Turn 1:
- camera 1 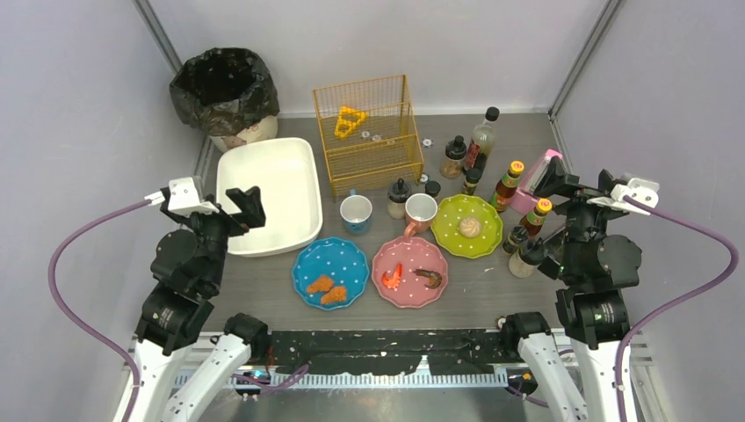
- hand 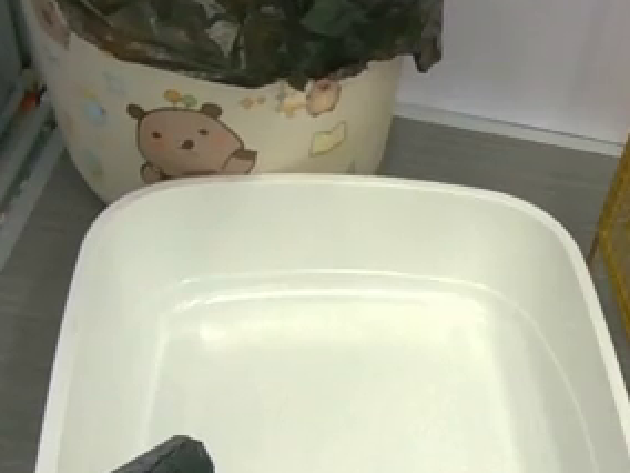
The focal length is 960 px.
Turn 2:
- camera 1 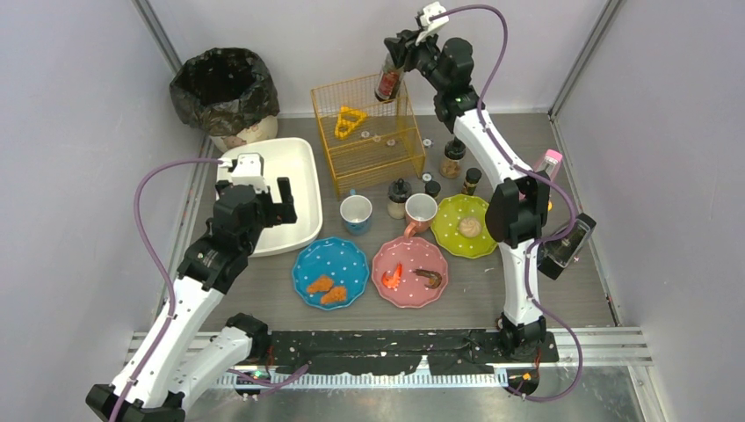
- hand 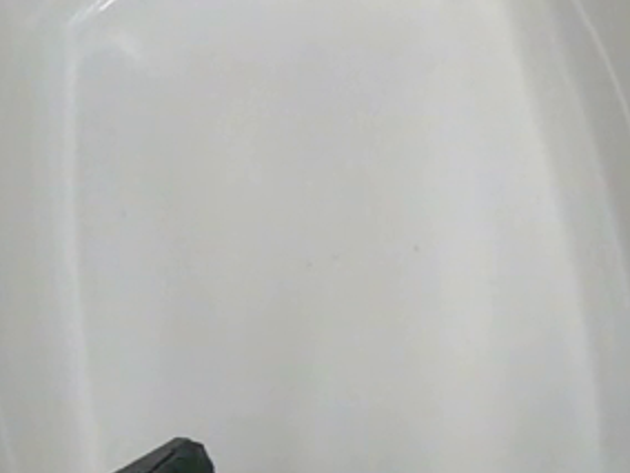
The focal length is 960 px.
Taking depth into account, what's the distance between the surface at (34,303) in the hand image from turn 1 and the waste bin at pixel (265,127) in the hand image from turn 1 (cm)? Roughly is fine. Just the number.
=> 18
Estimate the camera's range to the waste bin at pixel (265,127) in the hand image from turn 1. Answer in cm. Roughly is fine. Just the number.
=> 56
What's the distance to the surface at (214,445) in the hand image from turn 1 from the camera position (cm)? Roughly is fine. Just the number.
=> 54
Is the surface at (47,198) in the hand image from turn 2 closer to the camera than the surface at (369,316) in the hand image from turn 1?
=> yes
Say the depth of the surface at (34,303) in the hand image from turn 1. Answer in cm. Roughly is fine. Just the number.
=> 61
